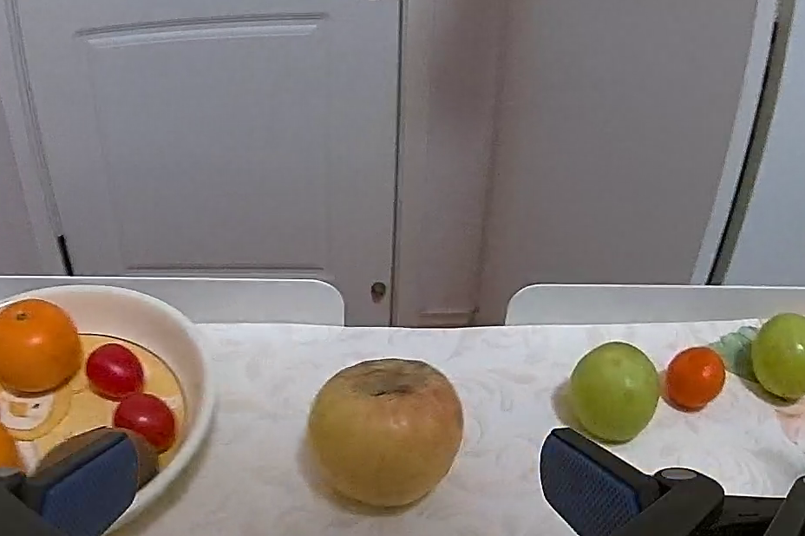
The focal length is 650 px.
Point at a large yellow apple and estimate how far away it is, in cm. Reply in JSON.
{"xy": [385, 431], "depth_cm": 27.9}
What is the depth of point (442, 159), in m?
1.29
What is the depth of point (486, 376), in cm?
38.5
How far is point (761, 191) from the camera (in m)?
0.43
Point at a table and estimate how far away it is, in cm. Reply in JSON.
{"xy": [262, 522], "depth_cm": 30.2}
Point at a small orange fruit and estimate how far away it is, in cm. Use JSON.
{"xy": [695, 376], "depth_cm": 34.6}
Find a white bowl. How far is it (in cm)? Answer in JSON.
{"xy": [182, 349], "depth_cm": 37.3}
